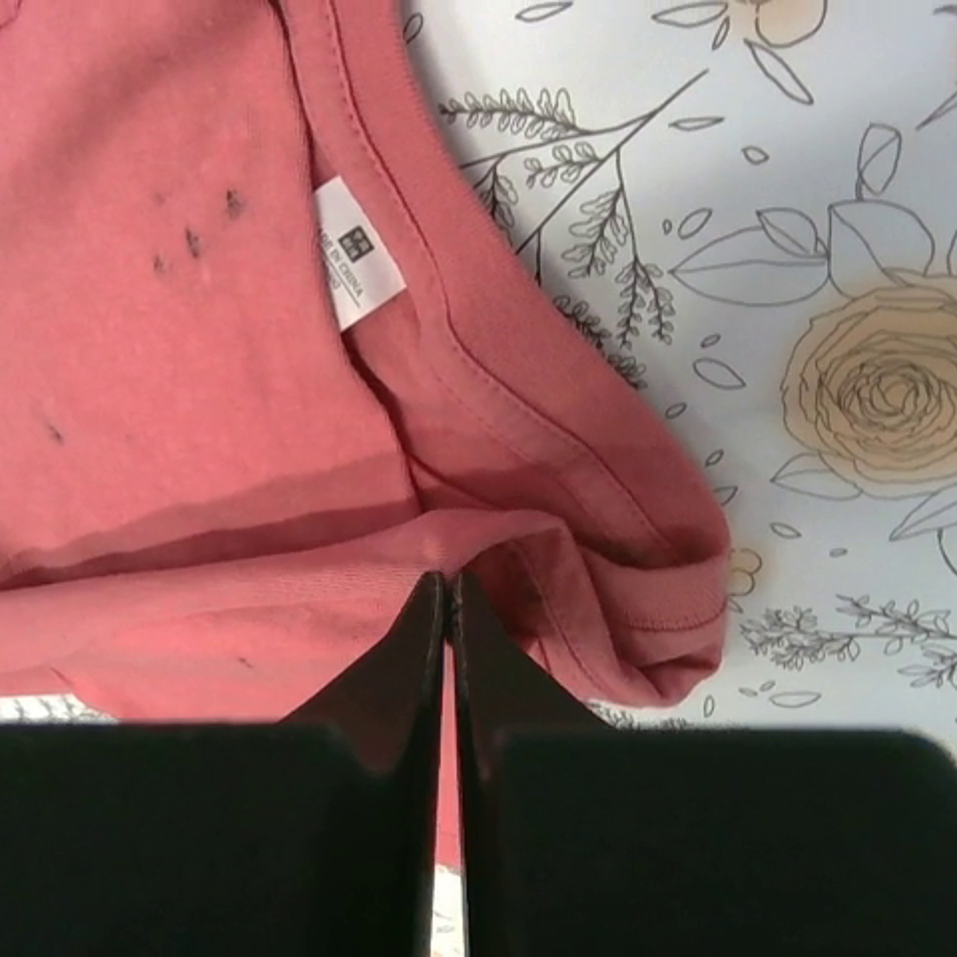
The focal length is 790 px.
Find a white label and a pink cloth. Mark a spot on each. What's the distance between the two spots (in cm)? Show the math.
White label: pixel (365, 278), depth ≈ 15.6 cm
Pink cloth: pixel (122, 479), depth ≈ 22.7 cm
Difference across the image ≈ 8.8 cm
Depth difference = 22.7 − 15.6 = 7.1 cm
Total distance = √(difference across the image² + depth difference²) = √(8.8² + 7.1²) = 11.3 cm
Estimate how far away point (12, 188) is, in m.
0.177
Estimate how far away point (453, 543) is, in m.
0.158
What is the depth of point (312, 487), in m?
0.195
